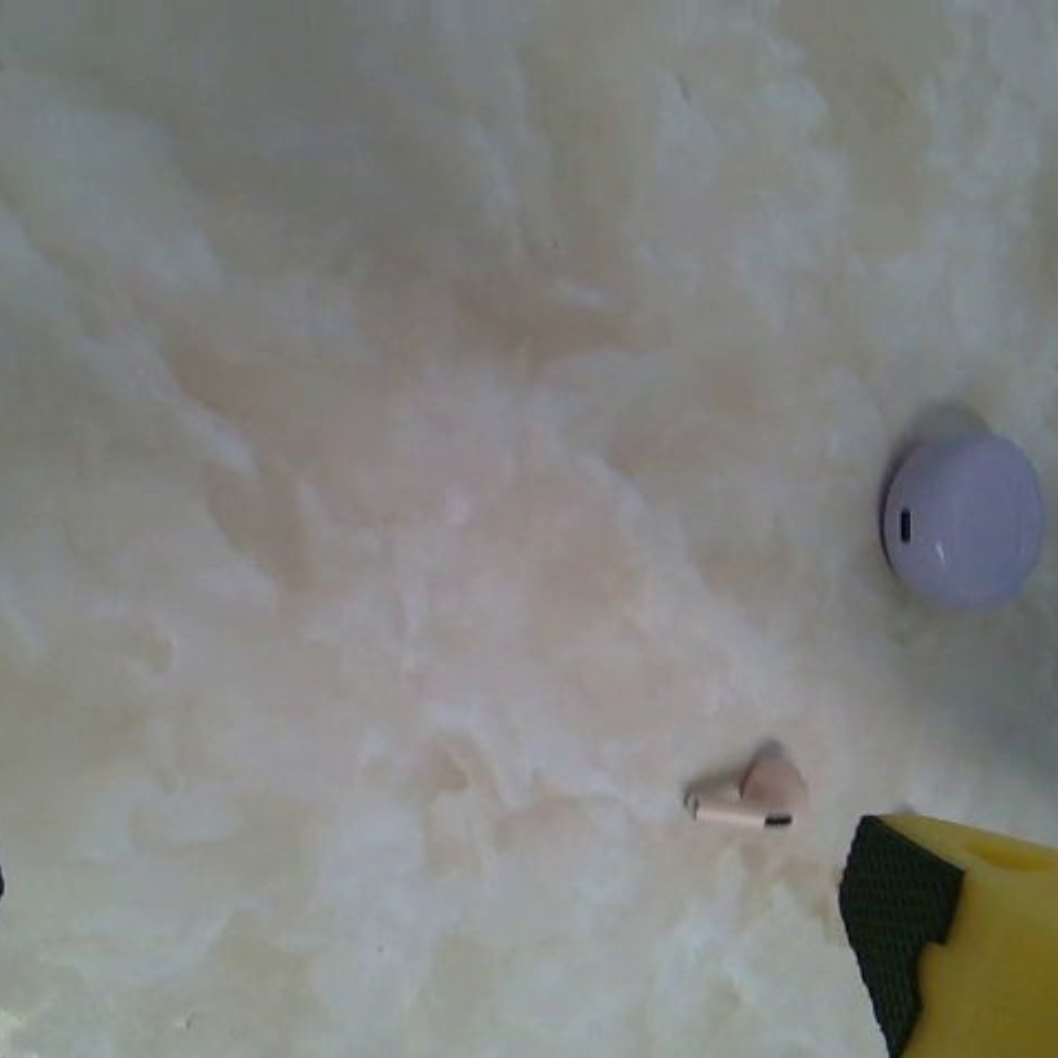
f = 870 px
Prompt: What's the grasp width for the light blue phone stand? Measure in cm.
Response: Not found.

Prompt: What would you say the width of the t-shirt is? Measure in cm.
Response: T-shirt not found.

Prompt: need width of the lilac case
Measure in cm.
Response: 4.9 cm.

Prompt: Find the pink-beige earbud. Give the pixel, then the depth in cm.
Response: x=754, y=794, 21.5 cm

